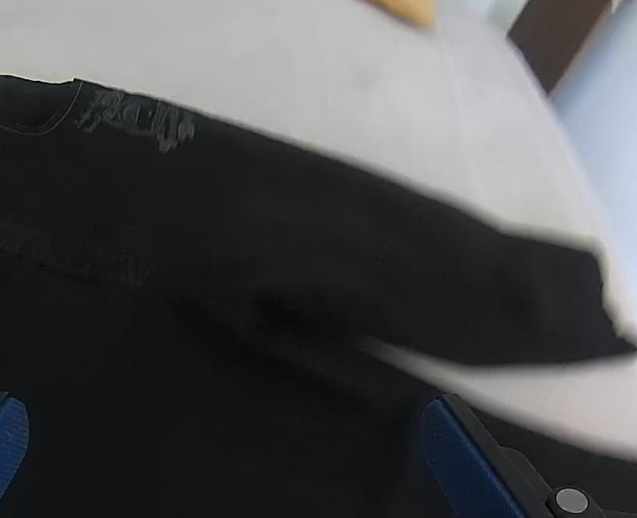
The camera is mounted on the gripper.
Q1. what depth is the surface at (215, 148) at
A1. 17.2 inches.

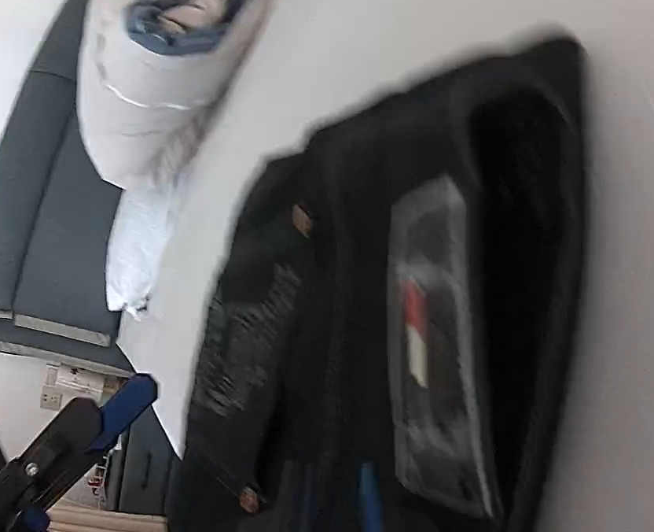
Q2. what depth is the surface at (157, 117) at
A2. 37.2 inches.

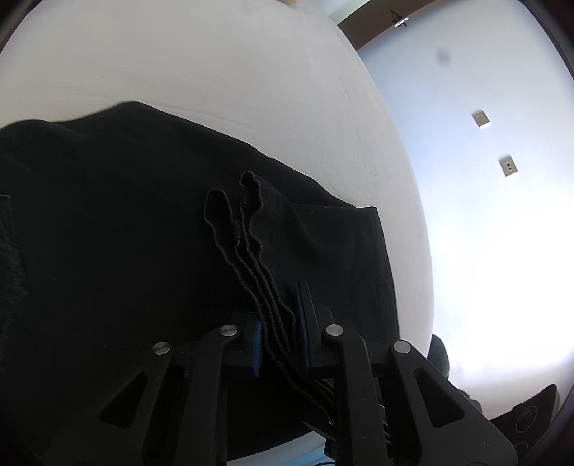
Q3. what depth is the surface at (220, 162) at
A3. 5.5 inches.

